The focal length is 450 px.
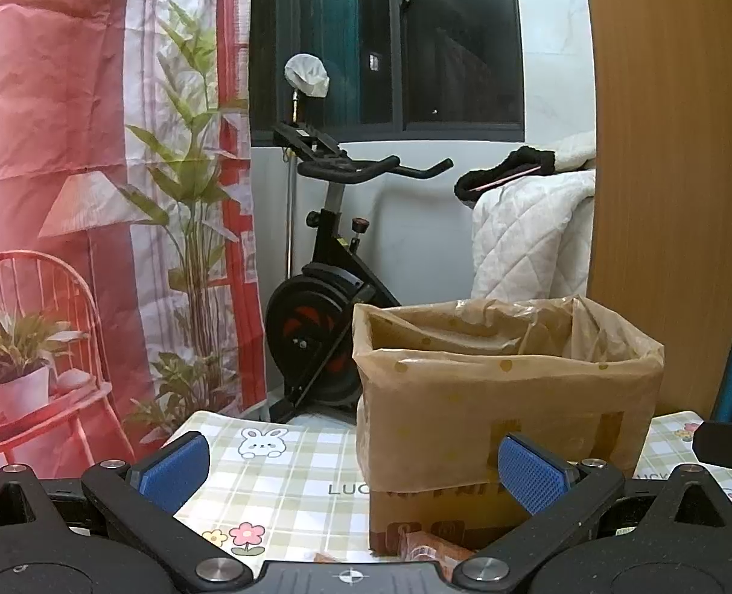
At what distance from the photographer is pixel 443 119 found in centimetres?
159.2

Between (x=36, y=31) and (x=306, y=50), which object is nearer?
(x=36, y=31)

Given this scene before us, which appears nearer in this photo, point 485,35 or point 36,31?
point 36,31

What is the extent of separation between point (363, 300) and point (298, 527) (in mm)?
984

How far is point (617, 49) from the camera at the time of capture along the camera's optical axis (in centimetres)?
61.3

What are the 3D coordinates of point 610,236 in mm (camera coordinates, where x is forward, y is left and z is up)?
(712, -432, 114)

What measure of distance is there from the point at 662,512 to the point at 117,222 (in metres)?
1.043

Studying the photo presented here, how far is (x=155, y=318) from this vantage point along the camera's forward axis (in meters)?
1.011

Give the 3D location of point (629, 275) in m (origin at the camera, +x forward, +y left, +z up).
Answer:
(0.709, -0.471, 0.046)

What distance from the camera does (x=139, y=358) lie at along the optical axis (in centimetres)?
98.0

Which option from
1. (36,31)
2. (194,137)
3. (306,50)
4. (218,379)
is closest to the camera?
(36,31)

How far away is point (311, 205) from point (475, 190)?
2.741ft

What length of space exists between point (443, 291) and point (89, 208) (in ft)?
3.812

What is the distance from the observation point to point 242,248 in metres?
1.220

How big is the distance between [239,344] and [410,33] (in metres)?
1.346

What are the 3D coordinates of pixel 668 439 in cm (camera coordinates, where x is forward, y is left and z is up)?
(58.3, -49.3, -22.0)

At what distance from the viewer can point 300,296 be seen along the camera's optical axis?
5.054 feet

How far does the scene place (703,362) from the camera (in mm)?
661

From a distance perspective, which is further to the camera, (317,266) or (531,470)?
(317,266)

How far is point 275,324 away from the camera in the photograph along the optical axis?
5.422 feet

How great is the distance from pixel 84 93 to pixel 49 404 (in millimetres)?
669

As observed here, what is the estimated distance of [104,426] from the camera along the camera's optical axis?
2.961ft

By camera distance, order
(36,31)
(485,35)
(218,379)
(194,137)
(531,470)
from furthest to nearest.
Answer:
(485,35)
(218,379)
(194,137)
(36,31)
(531,470)
